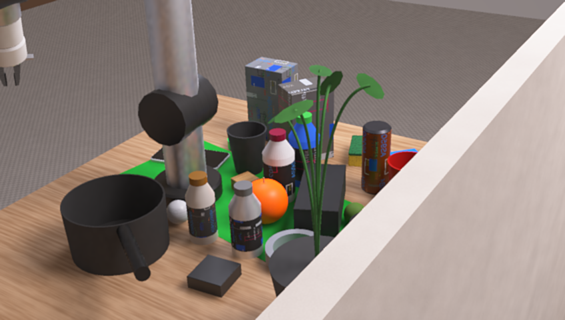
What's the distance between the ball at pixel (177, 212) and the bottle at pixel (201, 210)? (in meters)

roughly 0.084m

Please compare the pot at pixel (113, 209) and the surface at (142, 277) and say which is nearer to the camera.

the surface at (142, 277)

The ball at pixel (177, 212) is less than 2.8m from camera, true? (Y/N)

Y

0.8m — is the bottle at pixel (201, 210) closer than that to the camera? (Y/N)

N

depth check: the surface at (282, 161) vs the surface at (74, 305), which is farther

the surface at (282, 161)

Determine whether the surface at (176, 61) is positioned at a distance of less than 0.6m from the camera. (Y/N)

N

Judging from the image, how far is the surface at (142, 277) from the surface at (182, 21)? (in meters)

roughly 0.442m

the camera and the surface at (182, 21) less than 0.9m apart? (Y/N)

N

